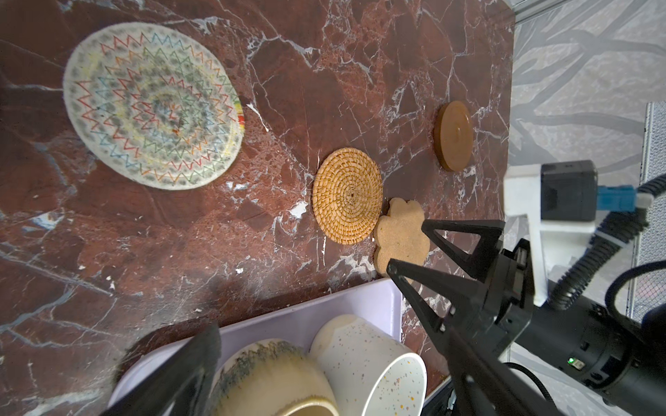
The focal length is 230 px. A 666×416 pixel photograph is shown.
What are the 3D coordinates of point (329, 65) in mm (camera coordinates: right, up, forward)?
(-3, 143, 252)

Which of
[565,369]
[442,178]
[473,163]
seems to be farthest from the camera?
[473,163]

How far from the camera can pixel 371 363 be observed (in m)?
0.197

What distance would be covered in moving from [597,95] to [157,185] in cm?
77.9

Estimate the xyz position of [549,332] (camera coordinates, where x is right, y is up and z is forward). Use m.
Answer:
(0.158, -0.086, 0.170)

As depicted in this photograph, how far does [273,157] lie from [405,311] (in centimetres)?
29.5

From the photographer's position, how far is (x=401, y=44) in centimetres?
31.6

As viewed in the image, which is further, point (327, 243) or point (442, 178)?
point (442, 178)

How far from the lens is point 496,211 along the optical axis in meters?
0.538

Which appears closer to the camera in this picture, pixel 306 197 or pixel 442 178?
pixel 306 197

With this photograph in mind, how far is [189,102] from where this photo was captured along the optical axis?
0.580 ft

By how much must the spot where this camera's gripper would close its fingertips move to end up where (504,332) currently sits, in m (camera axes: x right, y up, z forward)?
(0.123, -0.032, 0.072)

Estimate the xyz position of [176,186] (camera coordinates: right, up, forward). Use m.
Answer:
(-0.116, 0.014, 0.174)

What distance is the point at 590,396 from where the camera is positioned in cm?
52.9

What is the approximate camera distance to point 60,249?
148 millimetres

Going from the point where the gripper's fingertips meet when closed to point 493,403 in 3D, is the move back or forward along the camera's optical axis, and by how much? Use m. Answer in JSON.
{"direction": "back", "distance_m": 0.027}

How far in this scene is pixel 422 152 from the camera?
1.181ft

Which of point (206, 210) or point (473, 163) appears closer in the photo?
point (206, 210)

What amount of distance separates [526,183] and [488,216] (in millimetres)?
423

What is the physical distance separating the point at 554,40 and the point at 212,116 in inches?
29.72

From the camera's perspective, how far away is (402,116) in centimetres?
32.7

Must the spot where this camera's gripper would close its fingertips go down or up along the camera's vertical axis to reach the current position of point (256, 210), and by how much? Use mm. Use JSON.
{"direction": "up", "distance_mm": 48}

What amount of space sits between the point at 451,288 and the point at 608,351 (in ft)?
0.336

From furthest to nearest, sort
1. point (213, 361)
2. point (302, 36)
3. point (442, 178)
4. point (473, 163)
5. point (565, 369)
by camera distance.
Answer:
point (473, 163)
point (442, 178)
point (302, 36)
point (565, 369)
point (213, 361)

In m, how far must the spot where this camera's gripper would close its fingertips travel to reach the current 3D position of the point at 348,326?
0.164

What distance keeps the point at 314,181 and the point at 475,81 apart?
1.309 ft

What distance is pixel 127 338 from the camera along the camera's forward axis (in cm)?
17.0
